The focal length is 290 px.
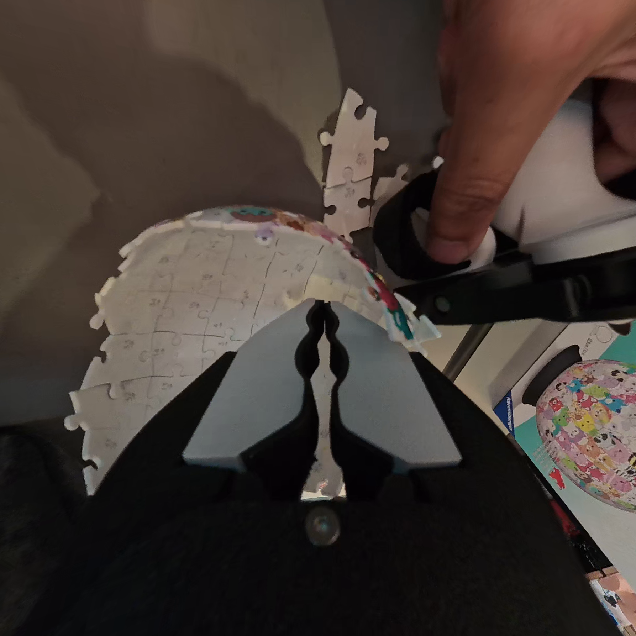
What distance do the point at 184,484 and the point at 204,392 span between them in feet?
0.083

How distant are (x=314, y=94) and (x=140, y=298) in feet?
0.390

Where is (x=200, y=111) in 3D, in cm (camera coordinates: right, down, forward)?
(-5.0, -8.8, 12.7)

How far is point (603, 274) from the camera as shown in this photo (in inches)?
2.78

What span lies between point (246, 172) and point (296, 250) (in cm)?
5.1

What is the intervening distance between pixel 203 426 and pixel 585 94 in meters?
0.141

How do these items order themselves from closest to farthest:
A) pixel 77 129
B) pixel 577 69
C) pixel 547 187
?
pixel 577 69 < pixel 547 187 < pixel 77 129

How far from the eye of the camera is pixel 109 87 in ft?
0.386

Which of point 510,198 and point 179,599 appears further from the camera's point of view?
point 510,198

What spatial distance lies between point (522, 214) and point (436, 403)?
70mm

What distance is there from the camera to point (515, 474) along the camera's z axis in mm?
59

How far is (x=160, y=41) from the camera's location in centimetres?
11.3

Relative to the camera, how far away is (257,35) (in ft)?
0.383

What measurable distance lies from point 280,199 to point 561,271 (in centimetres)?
12.5

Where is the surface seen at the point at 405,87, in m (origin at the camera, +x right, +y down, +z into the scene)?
(0.041, -0.106, 0.135)

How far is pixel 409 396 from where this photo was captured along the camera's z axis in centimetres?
7.7

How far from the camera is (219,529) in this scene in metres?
0.048

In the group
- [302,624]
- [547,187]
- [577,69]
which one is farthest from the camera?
[547,187]

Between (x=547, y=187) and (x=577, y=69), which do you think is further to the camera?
(x=547, y=187)

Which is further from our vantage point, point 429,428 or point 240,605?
point 429,428

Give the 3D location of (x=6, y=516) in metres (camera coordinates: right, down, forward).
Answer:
(-0.232, 0.149, 0.216)

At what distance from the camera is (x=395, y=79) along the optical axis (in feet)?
0.436

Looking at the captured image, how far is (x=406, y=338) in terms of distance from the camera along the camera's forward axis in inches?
3.59
